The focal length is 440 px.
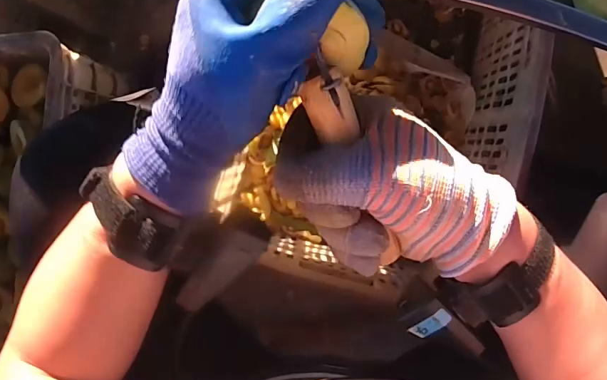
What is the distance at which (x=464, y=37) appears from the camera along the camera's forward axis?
2.363ft

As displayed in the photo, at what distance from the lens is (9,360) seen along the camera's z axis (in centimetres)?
21.8

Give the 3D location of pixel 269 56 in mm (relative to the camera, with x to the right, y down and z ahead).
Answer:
(-13, -54, 173)

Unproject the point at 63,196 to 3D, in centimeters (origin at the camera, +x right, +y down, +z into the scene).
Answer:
(-16.7, 0.5, 27.3)

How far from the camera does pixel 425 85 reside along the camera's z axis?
682mm

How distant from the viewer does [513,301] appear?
0.232m

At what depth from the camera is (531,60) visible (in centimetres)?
46.9

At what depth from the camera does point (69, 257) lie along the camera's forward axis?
223mm

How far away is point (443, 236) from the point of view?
0.220 m

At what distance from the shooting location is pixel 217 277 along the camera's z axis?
25.0 cm

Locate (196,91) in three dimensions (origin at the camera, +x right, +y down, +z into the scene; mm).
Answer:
(-47, -44, 188)

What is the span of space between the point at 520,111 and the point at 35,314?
1.715 feet

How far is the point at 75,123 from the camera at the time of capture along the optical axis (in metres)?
0.308
